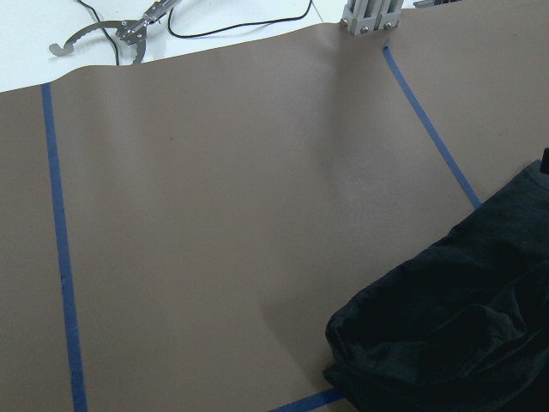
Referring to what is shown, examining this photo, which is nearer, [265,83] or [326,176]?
[326,176]

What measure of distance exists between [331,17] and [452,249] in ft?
1.554

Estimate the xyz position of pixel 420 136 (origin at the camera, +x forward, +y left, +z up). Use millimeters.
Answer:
(443, -162, 79)

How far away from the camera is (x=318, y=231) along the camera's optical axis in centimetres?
38.8

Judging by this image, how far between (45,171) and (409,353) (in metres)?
0.383

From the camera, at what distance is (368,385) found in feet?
1.021

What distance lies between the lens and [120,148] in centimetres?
41.9

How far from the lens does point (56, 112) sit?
0.435m

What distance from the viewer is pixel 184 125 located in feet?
1.428

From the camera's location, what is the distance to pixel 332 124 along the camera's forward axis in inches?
17.52

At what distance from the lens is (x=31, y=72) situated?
1.942 feet

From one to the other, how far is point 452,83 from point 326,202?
22.9 centimetres

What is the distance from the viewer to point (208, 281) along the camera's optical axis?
0.362m

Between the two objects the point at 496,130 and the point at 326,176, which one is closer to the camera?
the point at 326,176

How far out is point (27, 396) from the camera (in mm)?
314

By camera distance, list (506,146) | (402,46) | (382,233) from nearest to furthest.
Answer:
(382,233) < (506,146) < (402,46)

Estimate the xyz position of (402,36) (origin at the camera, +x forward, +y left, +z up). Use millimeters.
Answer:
(508, -163, 219)

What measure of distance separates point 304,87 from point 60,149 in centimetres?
27.6

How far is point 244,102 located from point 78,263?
241 millimetres

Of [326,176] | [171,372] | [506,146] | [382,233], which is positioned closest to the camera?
[171,372]

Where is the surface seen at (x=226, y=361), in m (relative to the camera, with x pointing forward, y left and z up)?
(0.333, 0.041, -0.128)

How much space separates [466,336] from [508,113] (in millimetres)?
280

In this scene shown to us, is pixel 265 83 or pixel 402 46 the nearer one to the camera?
pixel 265 83
